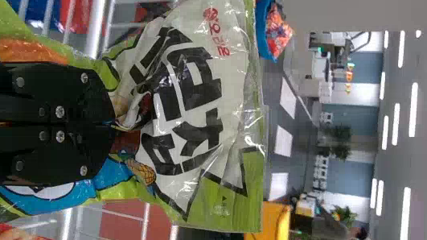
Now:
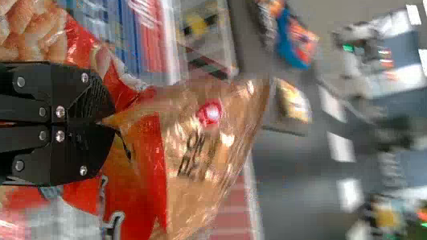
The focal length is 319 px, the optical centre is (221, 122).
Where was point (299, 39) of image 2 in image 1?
[275, 29]
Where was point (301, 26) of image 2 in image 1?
[281, 17]
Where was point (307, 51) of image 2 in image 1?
[279, 44]
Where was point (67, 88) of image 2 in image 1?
on the gripper
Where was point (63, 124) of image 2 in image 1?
on the gripper
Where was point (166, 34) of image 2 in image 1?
out of view
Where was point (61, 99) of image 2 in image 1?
on the gripper
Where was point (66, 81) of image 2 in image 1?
on the gripper
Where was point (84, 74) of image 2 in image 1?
on the gripper
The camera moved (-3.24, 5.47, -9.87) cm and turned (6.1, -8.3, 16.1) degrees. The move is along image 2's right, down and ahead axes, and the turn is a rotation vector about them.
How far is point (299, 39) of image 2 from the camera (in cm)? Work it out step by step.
Match in image 1: (275, 29)
Lens distortion: small
With the camera's turn undone = (275, 29) rotated by (-6.1, 8.3, -16.1) degrees = (298, 45)
Parallax in y = 45 - 39 = 6 px, too small to triangulate
Depth ≈ 157.1 cm
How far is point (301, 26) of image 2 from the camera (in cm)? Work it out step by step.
Match in image 1: (281, 17)
Lens distortion: small
With the camera's turn undone = (281, 17) rotated by (-6.1, 8.3, -16.1) degrees = (300, 32)
Parallax in y = 32 - 26 = 6 px, too small to triangulate
Depth ≈ 161.1 cm
